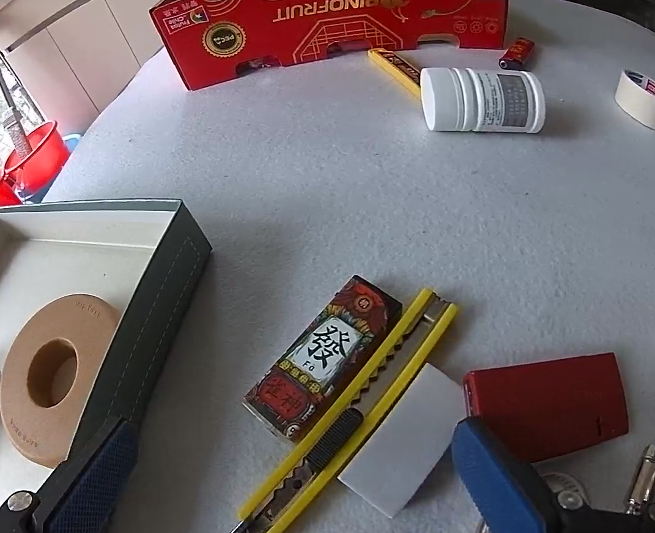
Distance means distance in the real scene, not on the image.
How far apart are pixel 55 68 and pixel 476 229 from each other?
1.588 metres

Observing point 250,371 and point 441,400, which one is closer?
point 441,400

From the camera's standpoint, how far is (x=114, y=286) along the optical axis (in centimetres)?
17.5

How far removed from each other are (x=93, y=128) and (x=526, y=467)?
0.405m

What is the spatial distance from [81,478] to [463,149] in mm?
225

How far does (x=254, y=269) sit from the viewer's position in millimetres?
171

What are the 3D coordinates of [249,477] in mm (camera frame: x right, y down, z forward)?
(-27, 76, 119)

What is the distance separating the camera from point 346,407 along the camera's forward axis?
12.4 cm

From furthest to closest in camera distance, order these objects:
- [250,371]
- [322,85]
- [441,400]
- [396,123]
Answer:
[322,85], [396,123], [250,371], [441,400]

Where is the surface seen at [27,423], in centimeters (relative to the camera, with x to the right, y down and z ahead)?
(-13.2, 6.5, 11.5)

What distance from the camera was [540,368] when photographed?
0.112 meters

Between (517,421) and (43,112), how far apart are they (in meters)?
1.843

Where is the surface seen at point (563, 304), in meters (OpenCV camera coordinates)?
(0.103, 0.013, 0.139)

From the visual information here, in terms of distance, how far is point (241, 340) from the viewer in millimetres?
151

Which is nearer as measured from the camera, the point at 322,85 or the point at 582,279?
the point at 582,279

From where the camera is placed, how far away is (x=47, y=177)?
1101 mm

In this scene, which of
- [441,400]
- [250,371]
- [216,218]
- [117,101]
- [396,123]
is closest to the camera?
[441,400]

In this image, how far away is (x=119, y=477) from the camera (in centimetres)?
8.2

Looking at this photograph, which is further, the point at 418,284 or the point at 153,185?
the point at 153,185

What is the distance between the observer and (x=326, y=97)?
24.9cm

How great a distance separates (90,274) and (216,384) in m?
0.108

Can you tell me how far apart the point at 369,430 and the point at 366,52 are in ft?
0.972

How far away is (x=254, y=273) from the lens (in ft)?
0.557
